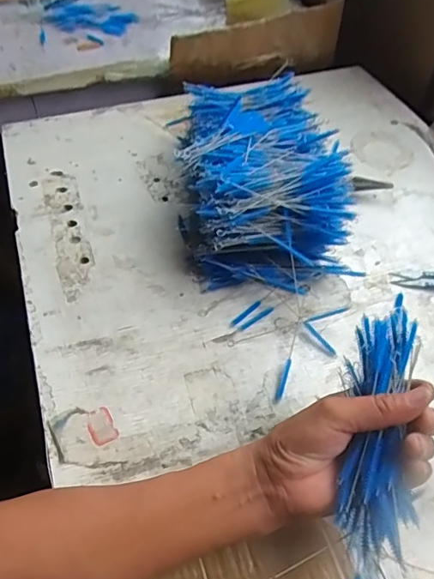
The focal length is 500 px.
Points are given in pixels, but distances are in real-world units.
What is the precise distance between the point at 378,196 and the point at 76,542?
55.4 cm

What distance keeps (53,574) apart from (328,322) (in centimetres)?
36.1

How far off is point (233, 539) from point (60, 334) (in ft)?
0.918

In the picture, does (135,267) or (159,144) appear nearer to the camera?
(135,267)

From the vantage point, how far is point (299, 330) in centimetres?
52.9

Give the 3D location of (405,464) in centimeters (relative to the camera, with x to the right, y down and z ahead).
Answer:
(12.4, 11.7, 32.9)

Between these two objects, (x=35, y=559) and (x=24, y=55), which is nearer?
(x=35, y=559)

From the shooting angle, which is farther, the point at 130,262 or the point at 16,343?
the point at 16,343

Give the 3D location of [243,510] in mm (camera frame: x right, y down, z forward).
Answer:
(19, 157, 337)

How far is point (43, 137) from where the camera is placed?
773mm

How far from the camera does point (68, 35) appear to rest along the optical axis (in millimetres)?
923

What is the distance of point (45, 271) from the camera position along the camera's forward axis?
56.7cm

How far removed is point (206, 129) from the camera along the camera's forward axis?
65.3 centimetres

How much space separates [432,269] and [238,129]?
0.274 metres

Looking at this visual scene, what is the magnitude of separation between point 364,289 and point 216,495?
32.1cm

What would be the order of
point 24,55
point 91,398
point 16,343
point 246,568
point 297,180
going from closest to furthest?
point 246,568
point 91,398
point 297,180
point 24,55
point 16,343

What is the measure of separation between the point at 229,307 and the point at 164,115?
411 millimetres

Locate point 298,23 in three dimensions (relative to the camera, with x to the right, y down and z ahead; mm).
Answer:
(124, -416, 877)

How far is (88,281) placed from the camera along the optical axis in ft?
1.847

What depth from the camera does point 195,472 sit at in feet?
1.159

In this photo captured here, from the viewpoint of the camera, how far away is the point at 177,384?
47.9 centimetres

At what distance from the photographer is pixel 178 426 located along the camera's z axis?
0.446m

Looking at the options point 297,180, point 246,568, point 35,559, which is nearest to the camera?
point 35,559
